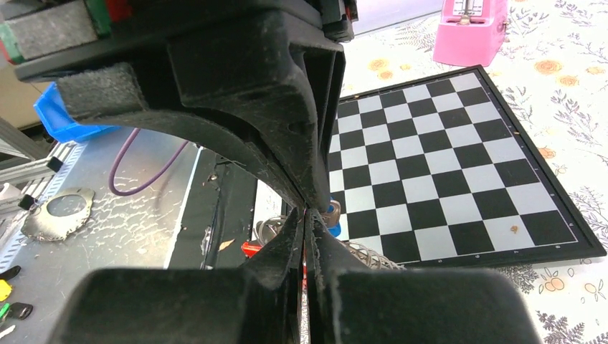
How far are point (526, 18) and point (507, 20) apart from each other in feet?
0.097

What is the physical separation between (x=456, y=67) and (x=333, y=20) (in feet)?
1.644

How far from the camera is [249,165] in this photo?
120 mm

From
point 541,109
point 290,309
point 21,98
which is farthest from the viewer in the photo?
point 21,98

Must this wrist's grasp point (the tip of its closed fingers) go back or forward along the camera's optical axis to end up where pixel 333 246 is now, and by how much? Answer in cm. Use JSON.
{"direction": "back", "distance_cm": 5.6}

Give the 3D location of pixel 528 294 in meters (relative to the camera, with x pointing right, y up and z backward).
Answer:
(0.211, -0.113, -0.291)

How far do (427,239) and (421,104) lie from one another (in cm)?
22.0

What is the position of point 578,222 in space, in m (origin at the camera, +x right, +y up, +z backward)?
(0.263, -0.046, -0.296)

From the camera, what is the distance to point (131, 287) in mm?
32

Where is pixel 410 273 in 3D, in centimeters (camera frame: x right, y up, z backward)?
(1.1, -1.0, -3.3)

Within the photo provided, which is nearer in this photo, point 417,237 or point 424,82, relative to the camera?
point 417,237

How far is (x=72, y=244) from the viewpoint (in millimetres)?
524

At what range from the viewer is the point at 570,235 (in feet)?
0.962

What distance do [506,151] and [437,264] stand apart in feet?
0.555

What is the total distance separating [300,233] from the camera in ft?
0.349

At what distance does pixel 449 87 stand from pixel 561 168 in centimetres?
18.4

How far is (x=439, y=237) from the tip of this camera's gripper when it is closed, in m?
0.234

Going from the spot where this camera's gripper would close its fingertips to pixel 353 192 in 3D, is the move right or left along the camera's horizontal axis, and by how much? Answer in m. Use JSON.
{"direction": "right", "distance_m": 0.061}

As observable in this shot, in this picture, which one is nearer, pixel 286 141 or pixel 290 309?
pixel 290 309

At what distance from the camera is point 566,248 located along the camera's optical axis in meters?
0.287

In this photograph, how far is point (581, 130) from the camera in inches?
14.92

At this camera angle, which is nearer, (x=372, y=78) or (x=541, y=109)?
(x=541, y=109)

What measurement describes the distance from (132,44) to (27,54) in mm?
24

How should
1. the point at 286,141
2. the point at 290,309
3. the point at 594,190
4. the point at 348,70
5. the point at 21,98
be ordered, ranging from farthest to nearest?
the point at 21,98 → the point at 348,70 → the point at 594,190 → the point at 286,141 → the point at 290,309

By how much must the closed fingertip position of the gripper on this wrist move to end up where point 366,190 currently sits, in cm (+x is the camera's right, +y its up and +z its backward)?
(7.5, 0.0, -24.3)

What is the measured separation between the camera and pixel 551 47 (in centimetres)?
48.2

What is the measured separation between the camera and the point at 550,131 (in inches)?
15.41
